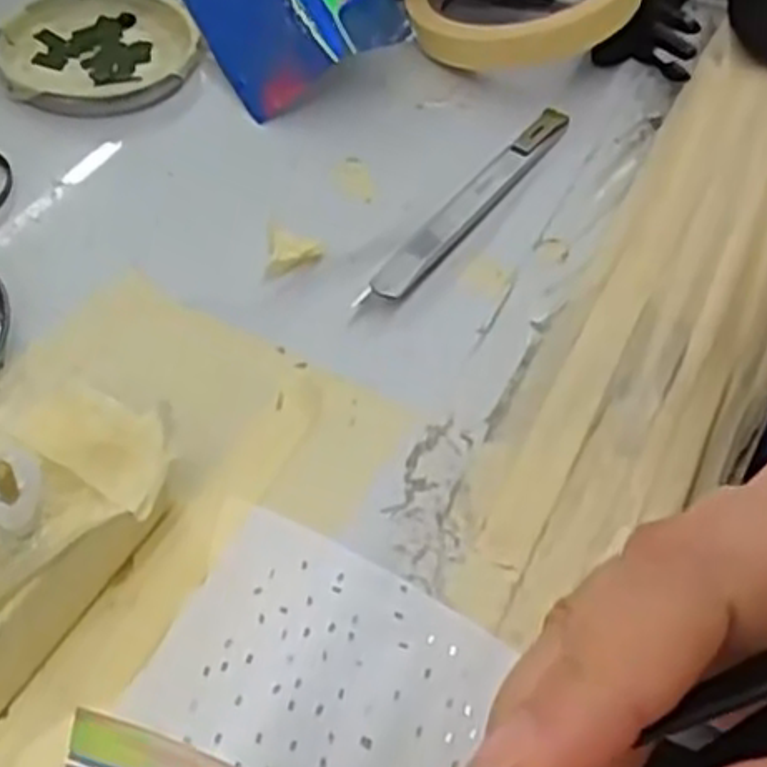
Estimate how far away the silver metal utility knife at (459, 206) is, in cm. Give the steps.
Edges: (356, 308), (561, 112)
True size across the line of sight ≈ 10.1 cm
Size in the image = √((561 − 356)² + (308 − 112)²) = 284 px
Focal length ≈ 1050 px
Distance = focal length × true size ÷ size in the image = 1050 × 10.1 ÷ 284 = 37.3 cm
